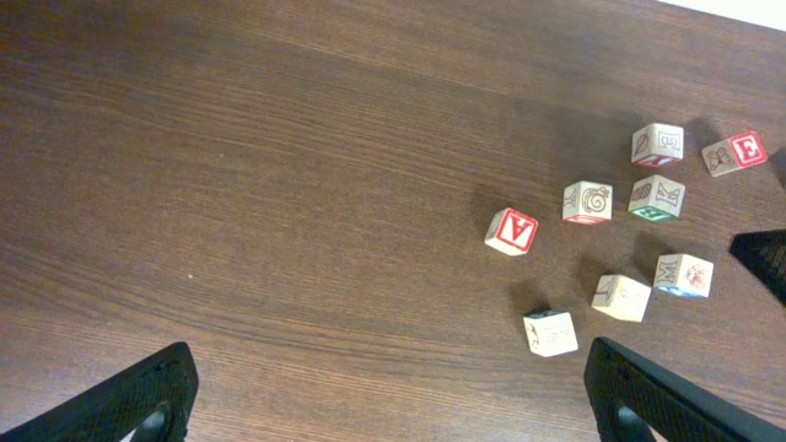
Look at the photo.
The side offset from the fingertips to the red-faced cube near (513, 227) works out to 10 cm to the right.
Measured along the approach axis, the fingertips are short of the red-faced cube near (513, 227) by 23 cm.
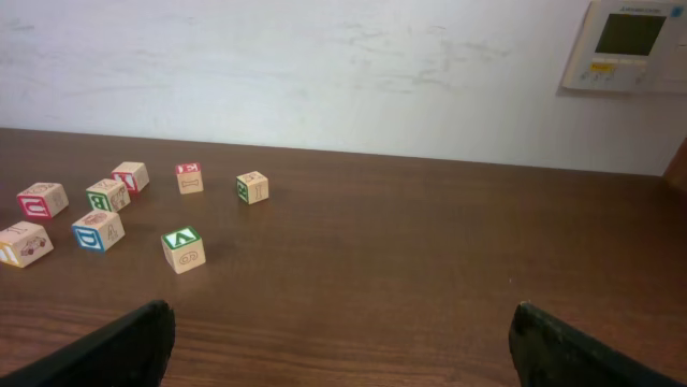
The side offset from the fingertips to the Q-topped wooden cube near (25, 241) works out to 30 cm to the left.
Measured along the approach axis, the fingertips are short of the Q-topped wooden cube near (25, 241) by 21 cm.
